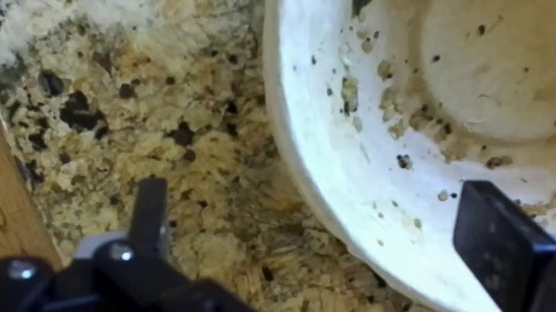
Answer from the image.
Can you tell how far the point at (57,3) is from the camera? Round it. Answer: Approx. 10 inches.
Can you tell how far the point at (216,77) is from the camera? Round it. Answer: Approx. 10 inches.
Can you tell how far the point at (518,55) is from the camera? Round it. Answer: Approx. 10 inches.
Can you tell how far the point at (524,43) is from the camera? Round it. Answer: Approx. 10 inches.
